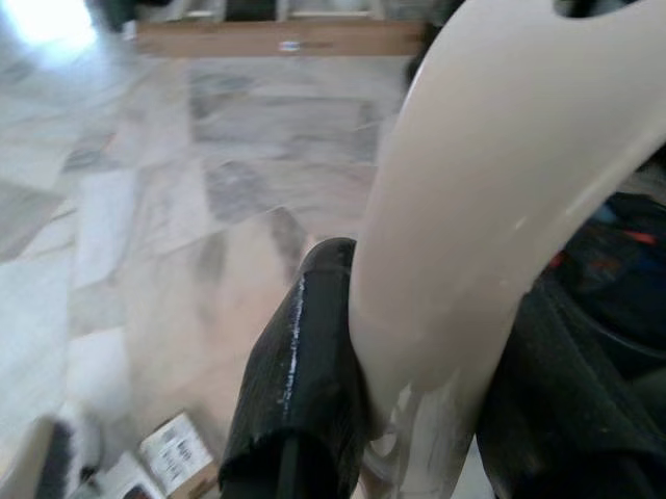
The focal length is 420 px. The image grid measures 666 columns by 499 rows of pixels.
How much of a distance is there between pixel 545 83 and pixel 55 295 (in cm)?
103.1

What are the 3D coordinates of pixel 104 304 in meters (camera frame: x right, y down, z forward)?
(-0.474, 0.124, 0.872)

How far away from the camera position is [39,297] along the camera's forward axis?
0.878 m

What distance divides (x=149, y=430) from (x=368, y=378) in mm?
803

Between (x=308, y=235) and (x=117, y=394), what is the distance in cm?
49.4

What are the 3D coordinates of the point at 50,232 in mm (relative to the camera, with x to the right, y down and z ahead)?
(-658, -28, 978)

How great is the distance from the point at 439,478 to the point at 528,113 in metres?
0.063

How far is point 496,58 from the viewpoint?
2.64 inches

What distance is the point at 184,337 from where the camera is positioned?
83.4cm

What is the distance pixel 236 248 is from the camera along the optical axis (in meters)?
0.953

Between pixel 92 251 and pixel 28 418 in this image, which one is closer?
pixel 28 418

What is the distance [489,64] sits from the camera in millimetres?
68

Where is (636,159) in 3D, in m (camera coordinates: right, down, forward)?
(0.048, -0.013, 0.067)

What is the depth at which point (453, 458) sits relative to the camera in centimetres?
7.1

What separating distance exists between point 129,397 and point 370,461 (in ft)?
2.714

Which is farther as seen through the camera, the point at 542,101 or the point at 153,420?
the point at 153,420

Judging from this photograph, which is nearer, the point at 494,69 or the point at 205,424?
the point at 494,69

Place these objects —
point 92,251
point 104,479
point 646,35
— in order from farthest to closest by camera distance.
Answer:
1. point 92,251
2. point 104,479
3. point 646,35

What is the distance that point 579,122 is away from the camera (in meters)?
0.065

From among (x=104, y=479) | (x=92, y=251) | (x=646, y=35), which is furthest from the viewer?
(x=92, y=251)

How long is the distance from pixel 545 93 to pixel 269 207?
982 millimetres

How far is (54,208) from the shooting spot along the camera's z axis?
102.2 cm

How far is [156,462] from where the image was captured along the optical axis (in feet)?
2.187
